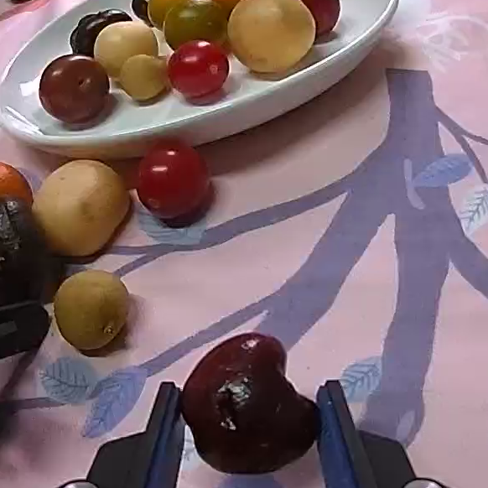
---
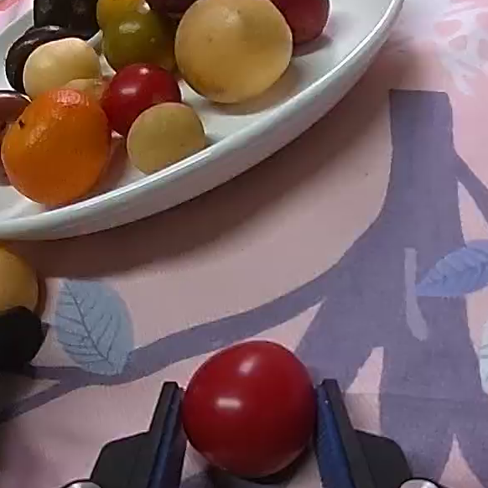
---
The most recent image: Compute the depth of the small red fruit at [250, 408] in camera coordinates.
about 4.3 inches
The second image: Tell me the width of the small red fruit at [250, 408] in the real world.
about 1.3 inches
